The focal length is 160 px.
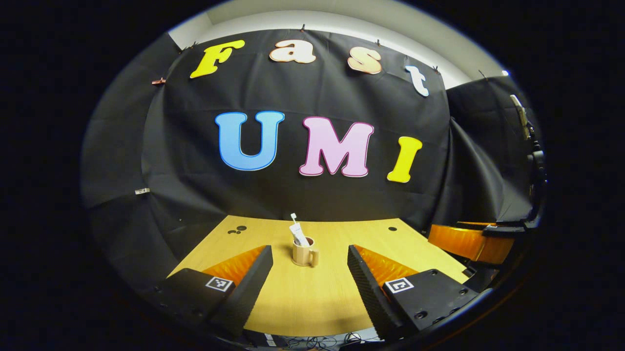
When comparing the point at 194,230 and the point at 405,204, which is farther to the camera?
the point at 405,204

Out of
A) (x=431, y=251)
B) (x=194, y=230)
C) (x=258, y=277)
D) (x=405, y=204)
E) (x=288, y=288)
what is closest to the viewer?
(x=258, y=277)

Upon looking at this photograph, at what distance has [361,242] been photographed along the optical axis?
65.4 cm

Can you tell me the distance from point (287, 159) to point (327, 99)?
0.386 m

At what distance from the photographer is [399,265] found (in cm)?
9.6

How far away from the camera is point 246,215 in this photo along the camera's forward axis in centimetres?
79.8

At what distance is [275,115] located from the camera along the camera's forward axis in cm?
64.2

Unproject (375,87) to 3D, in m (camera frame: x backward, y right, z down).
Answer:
(-0.647, 0.337, -0.557)

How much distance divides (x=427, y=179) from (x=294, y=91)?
0.994m

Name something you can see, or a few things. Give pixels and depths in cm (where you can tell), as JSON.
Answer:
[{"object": "tan mug-shaped cup", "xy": [303, 253], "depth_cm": 48.8}, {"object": "pale wooden desktop", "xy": [322, 297], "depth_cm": 33.8}, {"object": "thin white toothbrush", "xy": [293, 217]}]

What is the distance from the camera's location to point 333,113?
2.239 feet

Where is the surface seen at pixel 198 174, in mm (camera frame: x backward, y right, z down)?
(-639, -571, -30)

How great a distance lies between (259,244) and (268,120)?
62.4 centimetres

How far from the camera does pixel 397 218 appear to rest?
0.894 meters

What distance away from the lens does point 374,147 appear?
75.4 centimetres

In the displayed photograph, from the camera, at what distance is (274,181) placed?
74.3 cm

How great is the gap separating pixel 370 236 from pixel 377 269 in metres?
0.691

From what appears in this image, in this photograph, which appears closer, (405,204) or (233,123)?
(233,123)
